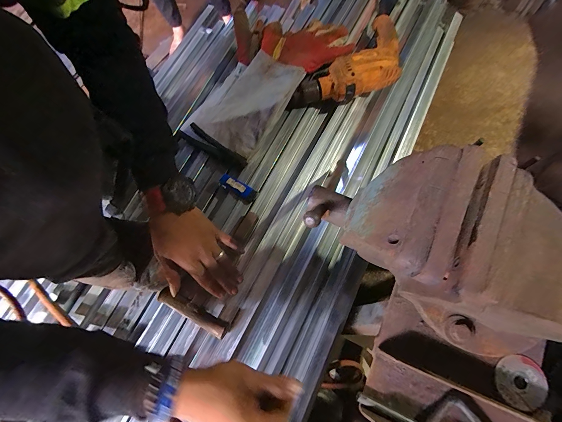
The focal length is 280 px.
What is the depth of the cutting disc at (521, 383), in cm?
36.4
